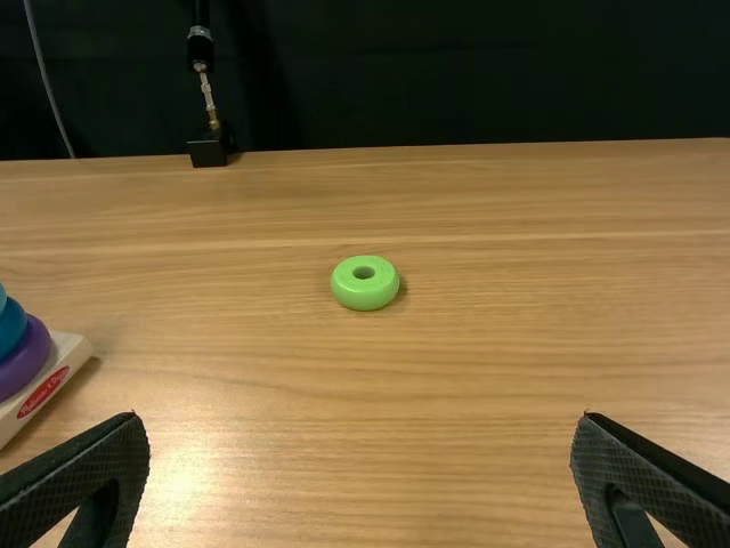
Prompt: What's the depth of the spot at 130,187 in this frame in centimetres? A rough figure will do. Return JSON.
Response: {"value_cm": 54}

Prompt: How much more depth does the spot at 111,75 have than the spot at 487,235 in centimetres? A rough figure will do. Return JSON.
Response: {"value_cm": 29}

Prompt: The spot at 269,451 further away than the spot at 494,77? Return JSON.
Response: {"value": false}

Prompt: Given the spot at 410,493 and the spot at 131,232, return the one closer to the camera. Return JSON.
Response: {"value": "spot at 410,493"}

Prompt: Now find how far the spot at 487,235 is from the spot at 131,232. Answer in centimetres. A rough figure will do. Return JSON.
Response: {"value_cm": 36}

